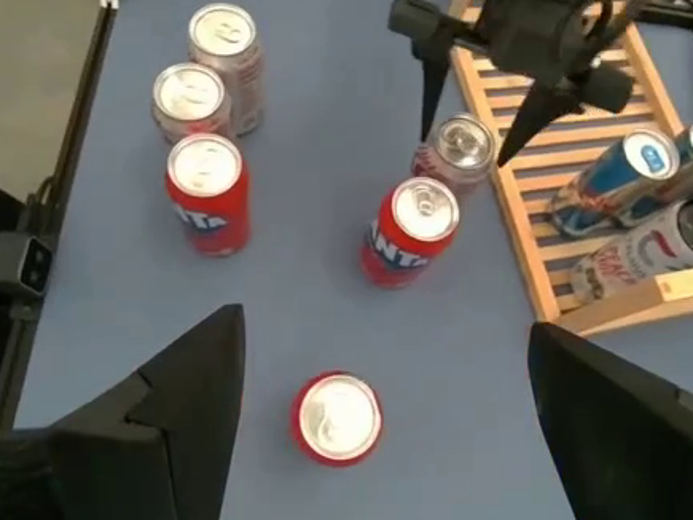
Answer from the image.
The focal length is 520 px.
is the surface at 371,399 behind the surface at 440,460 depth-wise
no
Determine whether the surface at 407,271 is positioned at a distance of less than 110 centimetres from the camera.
yes
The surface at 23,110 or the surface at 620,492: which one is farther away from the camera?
surface at 23,110
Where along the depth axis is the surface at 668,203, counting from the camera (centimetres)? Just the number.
48.5
